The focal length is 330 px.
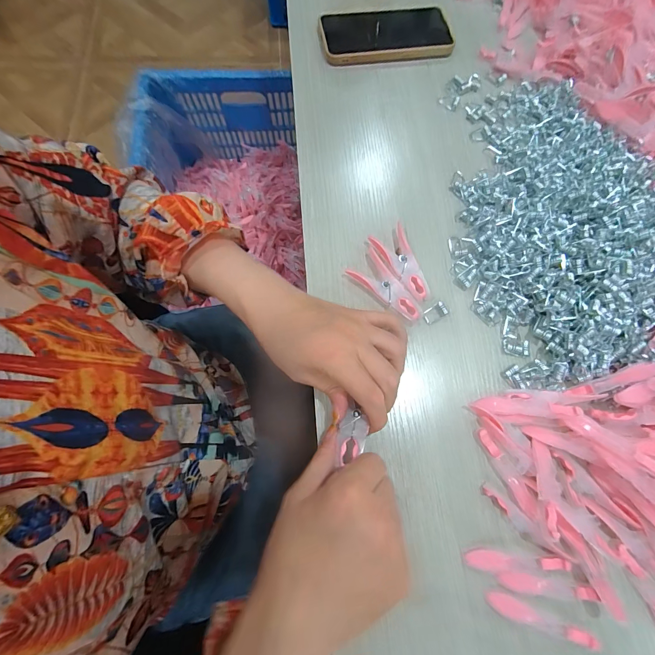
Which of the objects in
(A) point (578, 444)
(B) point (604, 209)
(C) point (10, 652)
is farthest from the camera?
(B) point (604, 209)

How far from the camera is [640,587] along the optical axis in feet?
0.753

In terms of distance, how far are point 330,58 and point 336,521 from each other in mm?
470

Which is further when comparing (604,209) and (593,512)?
(604,209)

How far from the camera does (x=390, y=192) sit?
350 millimetres

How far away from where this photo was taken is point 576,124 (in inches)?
13.71

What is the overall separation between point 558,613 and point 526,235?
11.93 inches

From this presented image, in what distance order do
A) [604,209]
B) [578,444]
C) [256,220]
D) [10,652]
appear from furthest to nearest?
[256,220] → [604,209] → [578,444] → [10,652]

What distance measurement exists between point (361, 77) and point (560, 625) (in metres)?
0.556

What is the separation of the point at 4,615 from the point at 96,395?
0.110 m

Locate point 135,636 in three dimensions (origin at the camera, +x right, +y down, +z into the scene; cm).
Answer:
(-13.1, 21.4, 23.2)

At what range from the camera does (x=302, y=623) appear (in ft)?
0.553

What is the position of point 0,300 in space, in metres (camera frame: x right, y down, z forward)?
(-0.178, -0.015, 0.192)

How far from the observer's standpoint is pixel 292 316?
9.84 inches

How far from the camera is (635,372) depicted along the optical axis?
0.253 m

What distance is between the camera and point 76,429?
0.194 metres

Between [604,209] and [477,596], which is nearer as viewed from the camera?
[477,596]

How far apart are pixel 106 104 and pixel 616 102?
5.458 feet

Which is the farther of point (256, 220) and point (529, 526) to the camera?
point (256, 220)

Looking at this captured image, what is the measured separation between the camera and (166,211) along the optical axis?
11.13 inches

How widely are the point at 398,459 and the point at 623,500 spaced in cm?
17.9

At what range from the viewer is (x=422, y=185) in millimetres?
347

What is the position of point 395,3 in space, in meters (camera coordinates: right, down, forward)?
(0.088, -0.407, 0.416)
